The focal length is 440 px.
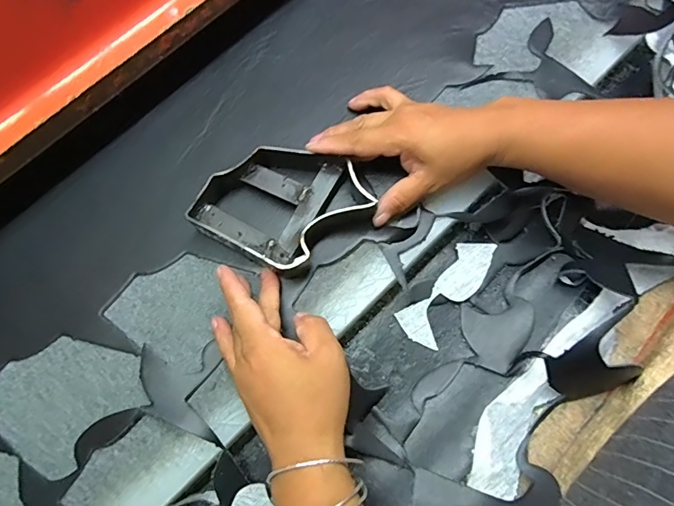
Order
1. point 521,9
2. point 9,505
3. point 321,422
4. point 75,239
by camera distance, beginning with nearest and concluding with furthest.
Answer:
point 321,422
point 9,505
point 75,239
point 521,9

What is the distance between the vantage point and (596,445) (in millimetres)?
330

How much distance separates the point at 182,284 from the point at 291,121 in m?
0.18

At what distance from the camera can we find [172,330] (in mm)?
362

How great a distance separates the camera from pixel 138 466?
1.090ft

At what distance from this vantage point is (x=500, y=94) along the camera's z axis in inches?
16.83

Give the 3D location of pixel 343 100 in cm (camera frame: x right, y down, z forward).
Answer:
(0.6, -14.8, 42.6)

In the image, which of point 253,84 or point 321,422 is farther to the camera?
point 253,84

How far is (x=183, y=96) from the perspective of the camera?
43.9 cm

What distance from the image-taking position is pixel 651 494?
19.5cm

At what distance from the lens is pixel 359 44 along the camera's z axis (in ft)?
1.46

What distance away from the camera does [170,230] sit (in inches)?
15.32

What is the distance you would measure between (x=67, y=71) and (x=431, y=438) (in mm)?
420

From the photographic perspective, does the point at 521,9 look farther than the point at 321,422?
Yes

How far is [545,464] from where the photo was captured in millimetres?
345

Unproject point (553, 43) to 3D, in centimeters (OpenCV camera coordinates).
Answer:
(21.7, -21.0, 44.1)

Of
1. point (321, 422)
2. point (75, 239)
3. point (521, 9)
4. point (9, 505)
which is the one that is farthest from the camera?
point (521, 9)

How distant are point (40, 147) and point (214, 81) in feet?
0.55

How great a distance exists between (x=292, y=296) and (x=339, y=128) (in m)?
0.15

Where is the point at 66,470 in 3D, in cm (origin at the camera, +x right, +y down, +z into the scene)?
(-20.5, 16.5, 32.9)

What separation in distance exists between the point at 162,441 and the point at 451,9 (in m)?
0.49

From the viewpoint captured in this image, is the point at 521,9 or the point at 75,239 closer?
the point at 75,239

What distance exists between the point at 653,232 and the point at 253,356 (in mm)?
346
